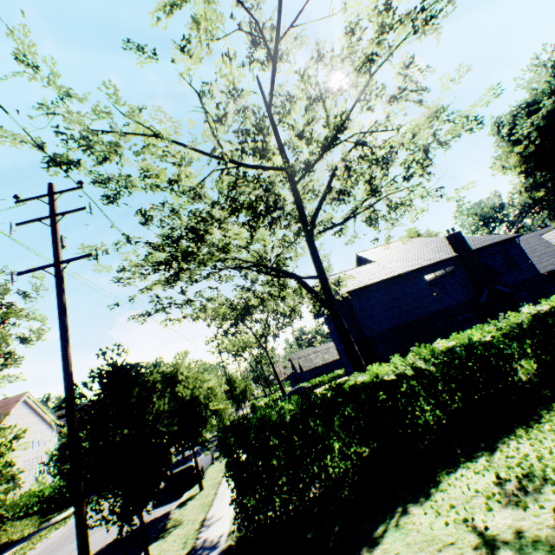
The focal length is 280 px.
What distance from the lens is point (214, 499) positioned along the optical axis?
40.9ft

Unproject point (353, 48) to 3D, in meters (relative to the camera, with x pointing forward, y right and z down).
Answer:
(7.59, 2.07, -6.27)

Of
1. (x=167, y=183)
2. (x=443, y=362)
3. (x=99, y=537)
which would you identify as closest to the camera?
(x=443, y=362)

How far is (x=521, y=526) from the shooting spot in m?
4.50

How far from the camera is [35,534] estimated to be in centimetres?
1777

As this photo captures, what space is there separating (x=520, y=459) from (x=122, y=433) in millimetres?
10763

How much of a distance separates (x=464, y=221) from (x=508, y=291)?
59794 mm

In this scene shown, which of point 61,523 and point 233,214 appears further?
point 61,523

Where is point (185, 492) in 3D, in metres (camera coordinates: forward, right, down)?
(15.65, -5.21, 12.10)

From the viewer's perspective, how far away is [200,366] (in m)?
17.0

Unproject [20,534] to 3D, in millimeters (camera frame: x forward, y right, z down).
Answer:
(19234, -17822, 17822)

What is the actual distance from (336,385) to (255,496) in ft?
12.9

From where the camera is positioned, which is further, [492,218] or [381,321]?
[492,218]

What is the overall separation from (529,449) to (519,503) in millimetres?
1898

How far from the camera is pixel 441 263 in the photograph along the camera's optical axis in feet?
71.4

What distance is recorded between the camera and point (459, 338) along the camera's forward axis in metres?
9.90

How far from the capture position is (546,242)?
26.3 metres

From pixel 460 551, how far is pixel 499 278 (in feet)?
74.3

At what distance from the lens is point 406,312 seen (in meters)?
20.3

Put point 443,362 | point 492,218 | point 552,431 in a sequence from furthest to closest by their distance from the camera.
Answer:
point 492,218
point 443,362
point 552,431

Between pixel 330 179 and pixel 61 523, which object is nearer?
pixel 330 179

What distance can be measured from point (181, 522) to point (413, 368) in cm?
1099

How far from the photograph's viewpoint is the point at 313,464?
8133 millimetres
